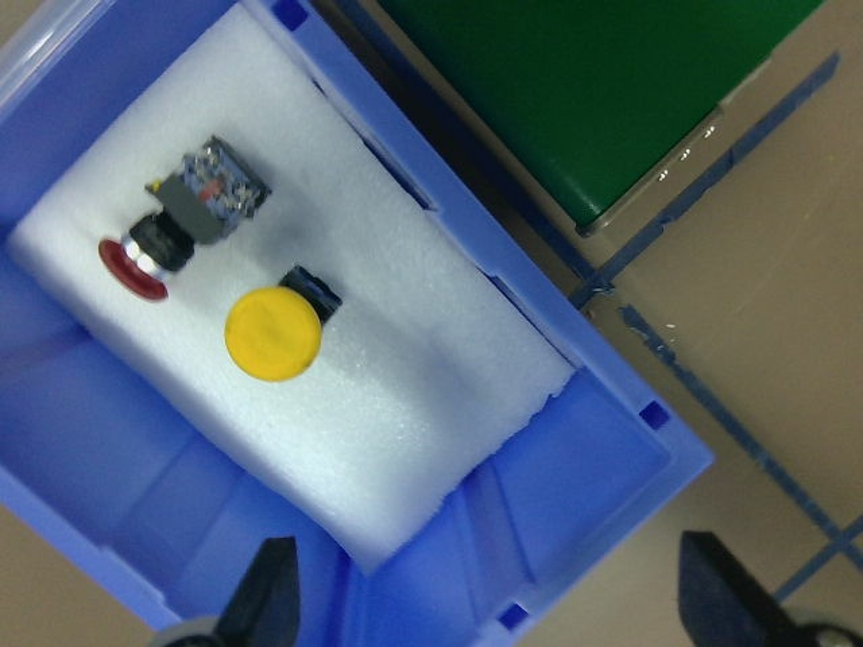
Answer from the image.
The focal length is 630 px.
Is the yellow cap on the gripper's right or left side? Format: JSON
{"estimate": "left"}
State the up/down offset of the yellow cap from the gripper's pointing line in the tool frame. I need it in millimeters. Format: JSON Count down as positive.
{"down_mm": -46}
